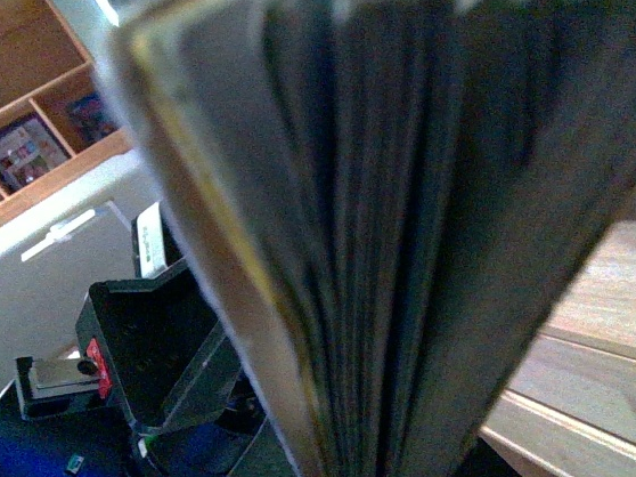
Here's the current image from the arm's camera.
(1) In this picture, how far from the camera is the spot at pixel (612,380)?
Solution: 442 mm.
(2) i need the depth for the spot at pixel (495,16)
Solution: 71 mm.
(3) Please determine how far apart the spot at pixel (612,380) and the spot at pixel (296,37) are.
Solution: 501 mm.
